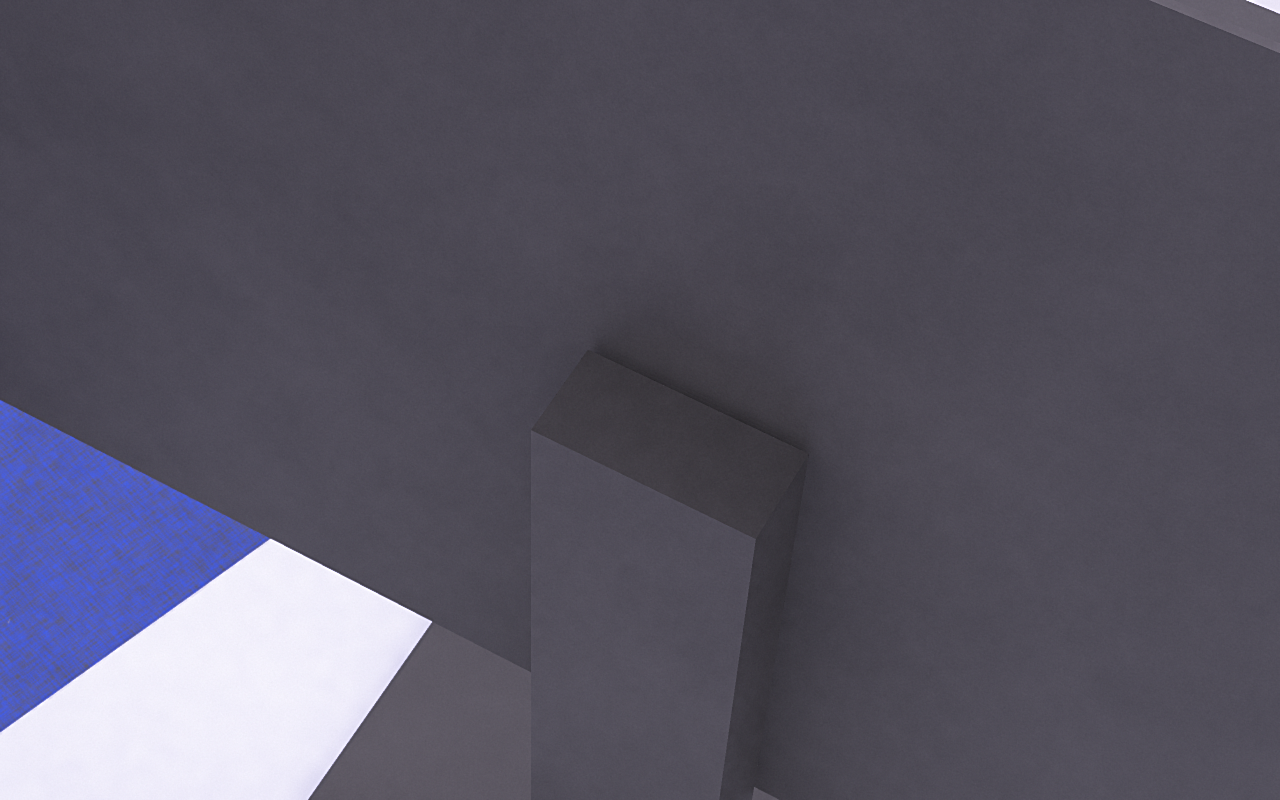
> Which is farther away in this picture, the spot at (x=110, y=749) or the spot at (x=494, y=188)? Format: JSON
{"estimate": "spot at (x=110, y=749)"}
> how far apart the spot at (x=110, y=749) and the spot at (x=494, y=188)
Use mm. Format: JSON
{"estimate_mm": 345}
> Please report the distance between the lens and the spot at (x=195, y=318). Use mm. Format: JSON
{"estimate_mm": 643}
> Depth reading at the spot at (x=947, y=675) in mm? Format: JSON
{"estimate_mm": 586}
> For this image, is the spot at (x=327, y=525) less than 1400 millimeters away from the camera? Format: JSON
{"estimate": true}
